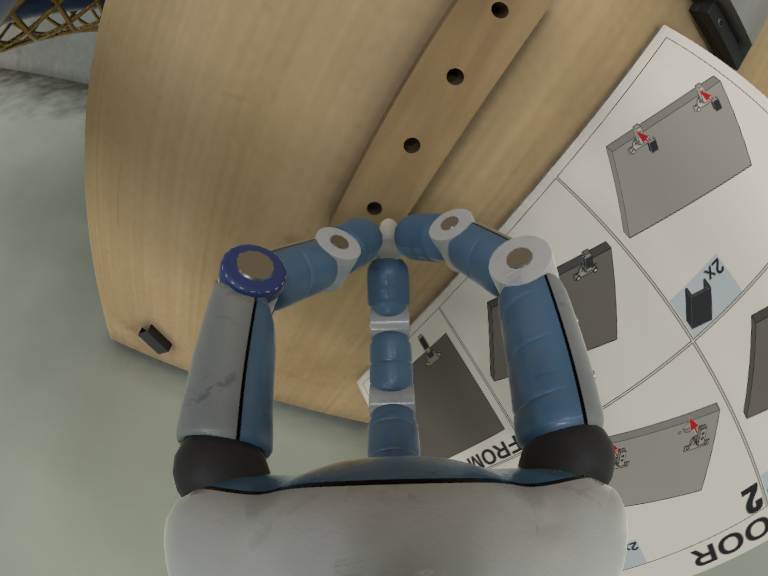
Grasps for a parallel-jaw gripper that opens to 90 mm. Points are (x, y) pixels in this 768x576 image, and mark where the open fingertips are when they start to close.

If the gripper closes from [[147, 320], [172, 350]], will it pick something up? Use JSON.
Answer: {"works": true}

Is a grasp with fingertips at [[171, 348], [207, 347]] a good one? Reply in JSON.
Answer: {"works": false, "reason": "finger_hits_object"}

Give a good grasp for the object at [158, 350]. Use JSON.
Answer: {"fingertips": [[140, 319], [172, 352]]}

